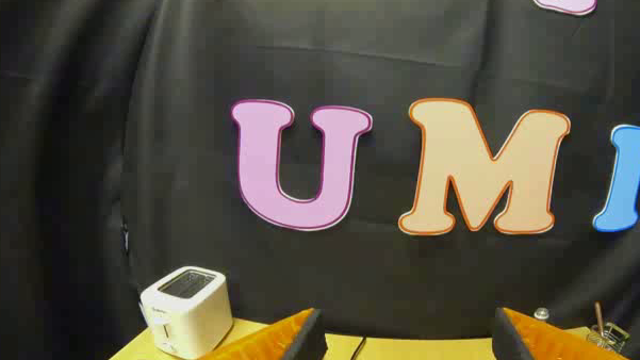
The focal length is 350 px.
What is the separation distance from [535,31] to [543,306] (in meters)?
0.736

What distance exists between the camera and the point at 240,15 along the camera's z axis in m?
0.725

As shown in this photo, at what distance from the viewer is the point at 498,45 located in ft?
1.964

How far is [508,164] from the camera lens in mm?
610

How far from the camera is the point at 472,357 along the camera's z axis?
2.074 feet

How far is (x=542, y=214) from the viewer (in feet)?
1.972

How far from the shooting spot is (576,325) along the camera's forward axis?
0.598m

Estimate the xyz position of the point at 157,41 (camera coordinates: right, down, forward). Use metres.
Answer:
(-0.466, -0.399, 0.776)

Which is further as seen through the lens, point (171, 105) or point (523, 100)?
point (171, 105)

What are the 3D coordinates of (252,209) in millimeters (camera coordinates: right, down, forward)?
(-151, 73, 746)

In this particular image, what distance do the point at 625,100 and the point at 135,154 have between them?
1226 millimetres

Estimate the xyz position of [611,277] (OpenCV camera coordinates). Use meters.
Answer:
(0.670, 0.289, 0.561)

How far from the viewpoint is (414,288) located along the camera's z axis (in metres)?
0.689

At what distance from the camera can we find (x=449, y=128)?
0.633 metres

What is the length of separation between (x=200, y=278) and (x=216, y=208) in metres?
0.188

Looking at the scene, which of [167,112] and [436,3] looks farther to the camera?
[167,112]

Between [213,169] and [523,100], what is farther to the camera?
[213,169]

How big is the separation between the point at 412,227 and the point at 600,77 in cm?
58.6

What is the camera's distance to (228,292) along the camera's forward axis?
789 mm

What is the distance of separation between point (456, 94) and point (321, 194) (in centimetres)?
36.5

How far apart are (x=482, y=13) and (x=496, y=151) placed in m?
0.355
